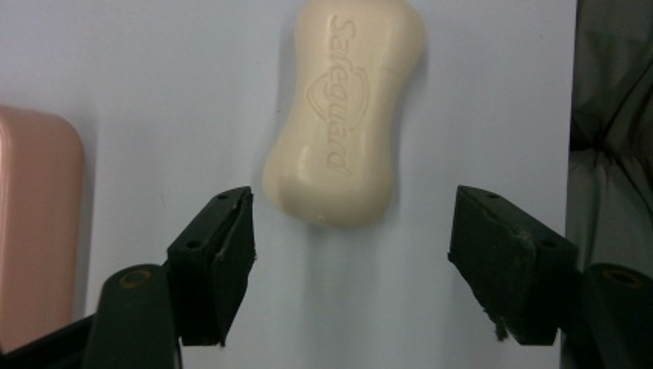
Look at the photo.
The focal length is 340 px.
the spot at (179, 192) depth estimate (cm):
16
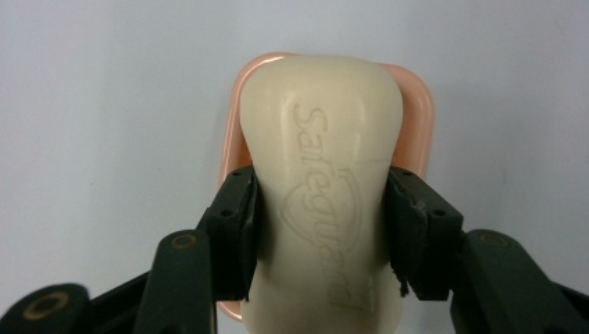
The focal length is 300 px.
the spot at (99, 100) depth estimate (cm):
18
